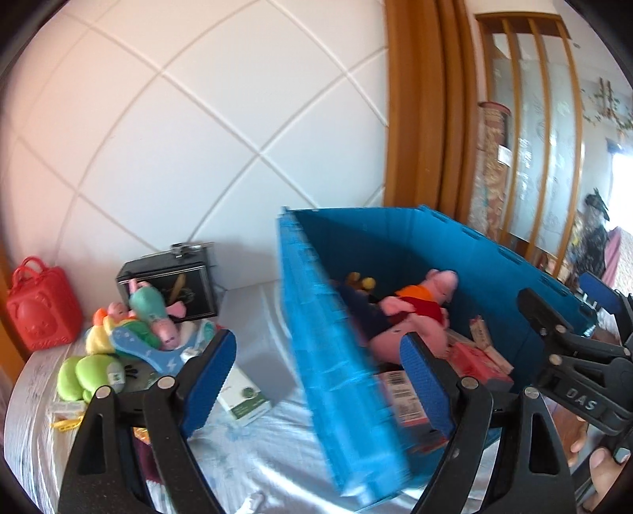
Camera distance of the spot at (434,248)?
56.8 cm
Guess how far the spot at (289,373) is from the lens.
49.4 cm
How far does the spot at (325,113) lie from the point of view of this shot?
66.3 cm
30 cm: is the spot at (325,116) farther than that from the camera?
yes
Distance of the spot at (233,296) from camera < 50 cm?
no
